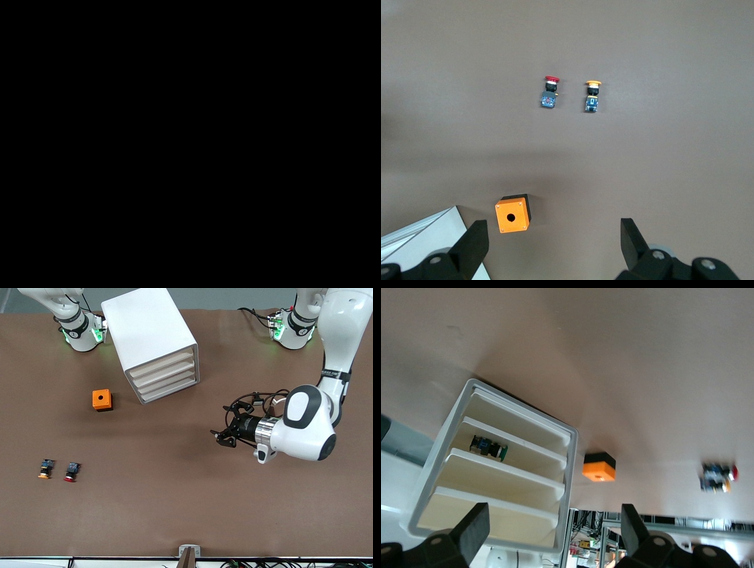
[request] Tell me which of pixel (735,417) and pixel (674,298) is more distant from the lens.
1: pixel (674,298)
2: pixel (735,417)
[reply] 2
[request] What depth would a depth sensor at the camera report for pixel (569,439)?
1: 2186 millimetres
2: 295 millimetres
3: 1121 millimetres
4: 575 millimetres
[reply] 4
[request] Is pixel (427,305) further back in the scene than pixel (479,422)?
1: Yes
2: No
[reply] 2
